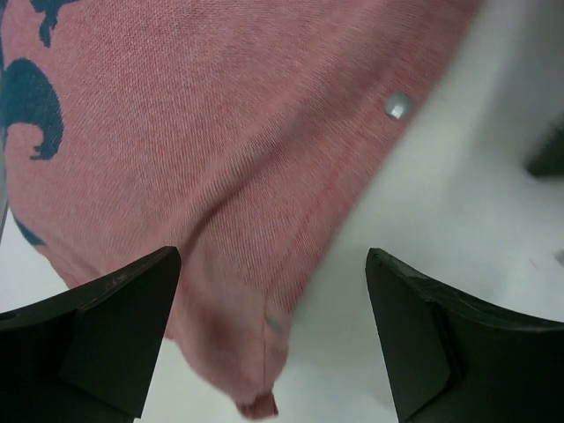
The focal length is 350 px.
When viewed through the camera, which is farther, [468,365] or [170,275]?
[170,275]

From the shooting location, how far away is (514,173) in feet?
0.53

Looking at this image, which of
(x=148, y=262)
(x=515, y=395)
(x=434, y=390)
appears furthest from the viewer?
(x=148, y=262)

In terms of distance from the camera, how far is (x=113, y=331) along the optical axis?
9.5 cm

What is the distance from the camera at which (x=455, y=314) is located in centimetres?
7.4

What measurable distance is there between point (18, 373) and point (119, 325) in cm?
3.7

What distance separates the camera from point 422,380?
0.09 meters

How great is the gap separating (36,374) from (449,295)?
9.6cm

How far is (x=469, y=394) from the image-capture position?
6.9 centimetres

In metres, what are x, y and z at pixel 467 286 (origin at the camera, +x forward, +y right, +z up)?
(0.171, 0.092, -0.035)

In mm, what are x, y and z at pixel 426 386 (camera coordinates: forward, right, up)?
(87, 36, -44)

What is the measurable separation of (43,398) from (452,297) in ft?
0.32

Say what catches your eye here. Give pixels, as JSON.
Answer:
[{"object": "pinkish pillowcase", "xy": [220, 176]}]

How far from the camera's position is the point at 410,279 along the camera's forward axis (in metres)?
0.10

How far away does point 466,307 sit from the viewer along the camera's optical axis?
0.08m

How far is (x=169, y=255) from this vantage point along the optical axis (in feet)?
0.47

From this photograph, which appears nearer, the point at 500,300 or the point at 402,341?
the point at 402,341

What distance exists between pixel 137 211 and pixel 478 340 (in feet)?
0.57
